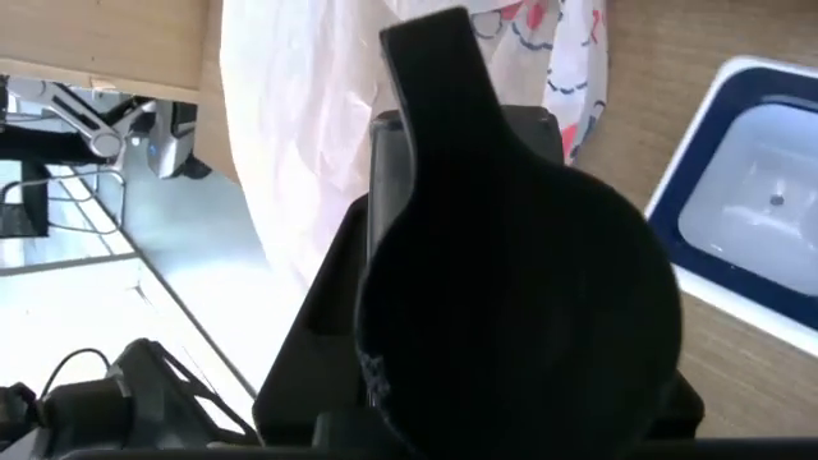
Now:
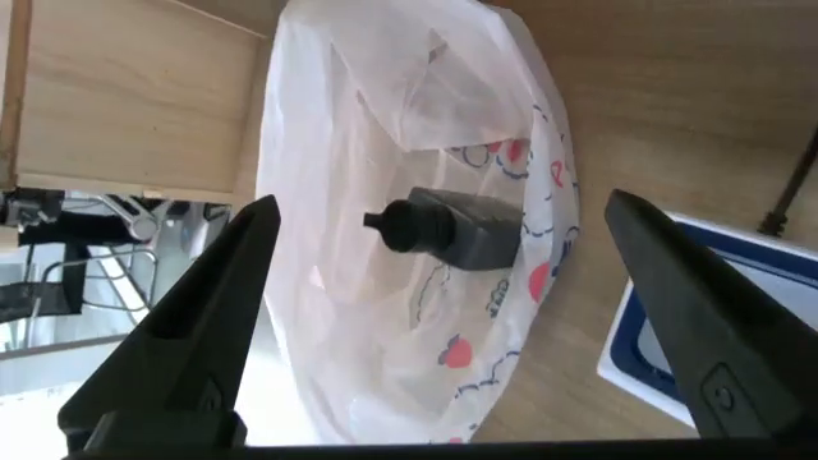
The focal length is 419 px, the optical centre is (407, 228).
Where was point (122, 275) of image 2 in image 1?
[88, 197]
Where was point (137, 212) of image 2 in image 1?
[97, 127]
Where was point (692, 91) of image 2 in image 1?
out of view
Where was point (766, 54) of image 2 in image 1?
out of view
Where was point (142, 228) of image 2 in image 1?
[104, 144]
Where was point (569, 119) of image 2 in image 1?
out of view
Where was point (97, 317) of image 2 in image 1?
[67, 240]
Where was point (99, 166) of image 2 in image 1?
[31, 46]
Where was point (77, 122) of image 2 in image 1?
out of view
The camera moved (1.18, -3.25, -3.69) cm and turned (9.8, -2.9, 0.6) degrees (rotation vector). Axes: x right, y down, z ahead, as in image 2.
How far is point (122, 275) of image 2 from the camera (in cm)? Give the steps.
Match in image 1: (88, 197)
Lens distortion: small
Without the rotation = (88, 197) rotated by (-9.8, 2.9, -0.6) degrees = (120, 272)
Shift in y = 272 - 275 = -3 px, too small to triangulate
Depth ≈ 301.1 cm
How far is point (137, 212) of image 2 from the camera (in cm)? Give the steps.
Match in image 1: (97, 127)
Lens distortion: small
Without the rotation = (97, 127) rotated by (-9.8, 2.9, -0.6) degrees = (135, 206)
Shift in y = 206 - 212 = -6 px, too small to triangulate
Depth ≈ 178.6 cm
